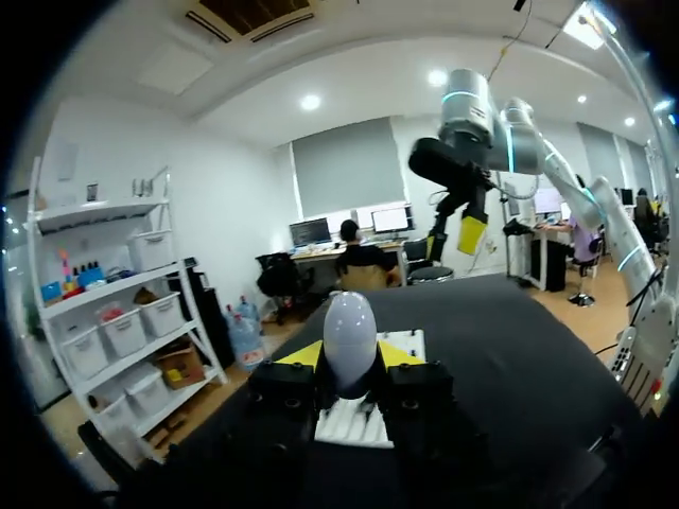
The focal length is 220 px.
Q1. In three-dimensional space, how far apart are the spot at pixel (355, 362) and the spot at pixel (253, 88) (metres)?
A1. 2.37 m.

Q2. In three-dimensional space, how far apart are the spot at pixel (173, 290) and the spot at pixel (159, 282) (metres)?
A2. 0.15 m.

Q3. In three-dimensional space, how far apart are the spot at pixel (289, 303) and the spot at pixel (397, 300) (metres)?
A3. 1.89 m.

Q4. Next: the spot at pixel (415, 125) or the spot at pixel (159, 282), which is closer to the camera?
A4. The spot at pixel (159, 282).

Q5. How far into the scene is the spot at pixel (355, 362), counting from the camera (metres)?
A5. 0.08 m.

